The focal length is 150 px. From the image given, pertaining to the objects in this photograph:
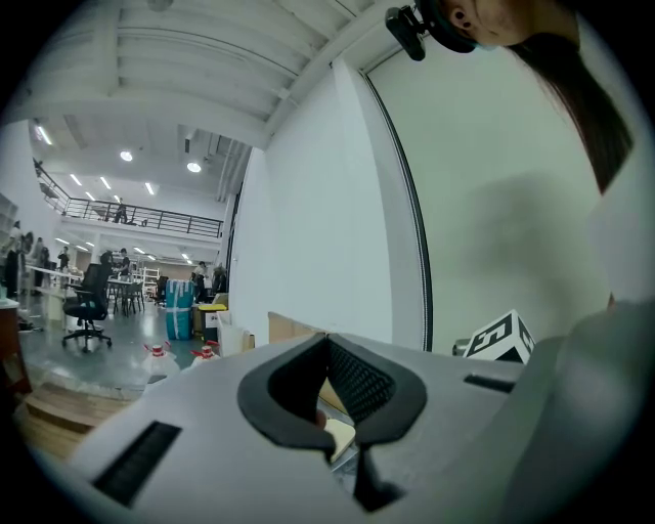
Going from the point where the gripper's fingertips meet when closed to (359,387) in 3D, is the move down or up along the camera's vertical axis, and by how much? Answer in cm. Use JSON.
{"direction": "down", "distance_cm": 1.9}

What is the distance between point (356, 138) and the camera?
42.7cm

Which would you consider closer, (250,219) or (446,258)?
(446,258)

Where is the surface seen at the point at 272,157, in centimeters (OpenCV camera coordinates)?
(-48.3, -93.3, 121.3)

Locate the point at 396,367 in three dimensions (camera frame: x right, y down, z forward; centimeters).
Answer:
(3.4, 5.2, 6.1)

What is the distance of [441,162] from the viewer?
1.384ft

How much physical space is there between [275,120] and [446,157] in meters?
1.684

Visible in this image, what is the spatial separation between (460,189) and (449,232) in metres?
0.151

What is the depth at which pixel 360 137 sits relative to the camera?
413mm

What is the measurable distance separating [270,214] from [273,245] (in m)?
0.250

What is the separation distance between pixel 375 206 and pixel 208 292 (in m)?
4.776

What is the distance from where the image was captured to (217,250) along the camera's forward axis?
5.116m

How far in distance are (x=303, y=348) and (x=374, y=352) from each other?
0.041 metres

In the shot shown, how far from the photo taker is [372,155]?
0.376 metres

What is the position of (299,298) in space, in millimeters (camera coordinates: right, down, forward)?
(-106, 155, 598)

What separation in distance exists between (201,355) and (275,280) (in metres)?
0.739

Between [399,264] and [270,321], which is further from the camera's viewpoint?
[270,321]

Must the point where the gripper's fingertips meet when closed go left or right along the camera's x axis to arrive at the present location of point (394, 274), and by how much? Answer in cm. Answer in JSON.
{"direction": "right", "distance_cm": 14.4}

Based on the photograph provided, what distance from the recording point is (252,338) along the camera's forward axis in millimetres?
1046

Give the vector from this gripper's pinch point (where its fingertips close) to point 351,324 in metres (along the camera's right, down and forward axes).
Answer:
(0.058, 0.116, 0.267)

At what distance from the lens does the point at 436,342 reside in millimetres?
393

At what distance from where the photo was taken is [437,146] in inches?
16.90

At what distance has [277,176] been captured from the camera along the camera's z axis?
99.2 cm

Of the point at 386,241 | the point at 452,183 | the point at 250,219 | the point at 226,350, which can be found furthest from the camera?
the point at 250,219

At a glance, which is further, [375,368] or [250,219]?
[250,219]

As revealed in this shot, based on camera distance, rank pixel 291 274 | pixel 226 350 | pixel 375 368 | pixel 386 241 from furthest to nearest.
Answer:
pixel 226 350, pixel 291 274, pixel 386 241, pixel 375 368

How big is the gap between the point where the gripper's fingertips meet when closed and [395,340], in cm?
26.1
